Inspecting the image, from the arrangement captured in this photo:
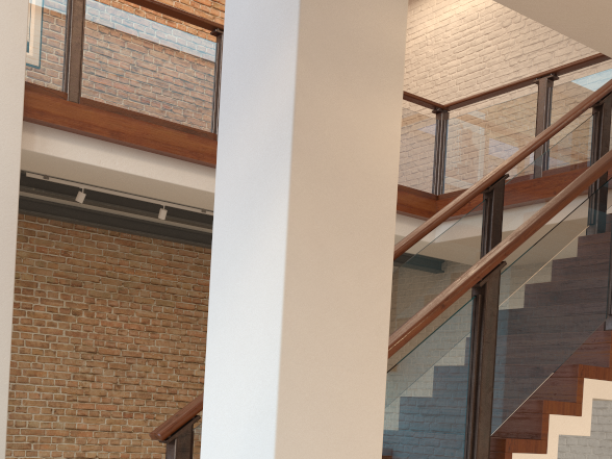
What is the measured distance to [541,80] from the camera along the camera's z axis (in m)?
7.99

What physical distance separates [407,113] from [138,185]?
8.91 feet

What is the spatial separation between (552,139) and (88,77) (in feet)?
12.2

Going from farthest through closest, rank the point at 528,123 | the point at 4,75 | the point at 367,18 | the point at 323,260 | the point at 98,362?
1. the point at 98,362
2. the point at 528,123
3. the point at 4,75
4. the point at 367,18
5. the point at 323,260

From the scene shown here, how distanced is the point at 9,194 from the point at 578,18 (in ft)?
12.5

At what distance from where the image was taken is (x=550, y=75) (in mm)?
7929

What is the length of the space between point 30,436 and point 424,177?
4653 millimetres

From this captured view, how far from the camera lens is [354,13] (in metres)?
3.13

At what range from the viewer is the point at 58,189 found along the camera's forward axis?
26.1ft

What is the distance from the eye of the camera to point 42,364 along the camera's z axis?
30.2ft

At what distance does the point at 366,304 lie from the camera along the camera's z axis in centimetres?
301

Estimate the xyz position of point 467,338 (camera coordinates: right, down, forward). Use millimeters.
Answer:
(715, 475, 3999)

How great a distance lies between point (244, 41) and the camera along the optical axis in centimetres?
324

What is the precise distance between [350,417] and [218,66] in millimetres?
4969

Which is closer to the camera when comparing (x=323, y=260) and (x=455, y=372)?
(x=323, y=260)

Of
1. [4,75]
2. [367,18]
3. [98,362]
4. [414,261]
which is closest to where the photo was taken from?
[367,18]

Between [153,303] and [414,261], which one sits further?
[153,303]

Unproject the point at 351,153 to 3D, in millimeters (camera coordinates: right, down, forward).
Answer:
(146, -236, 3051)

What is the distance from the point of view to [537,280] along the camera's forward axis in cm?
432

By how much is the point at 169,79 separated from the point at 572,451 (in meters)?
5.07

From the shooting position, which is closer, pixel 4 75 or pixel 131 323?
pixel 4 75

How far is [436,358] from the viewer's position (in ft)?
12.7

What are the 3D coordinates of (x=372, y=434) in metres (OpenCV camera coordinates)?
(0.22, 0.67, 2.96)
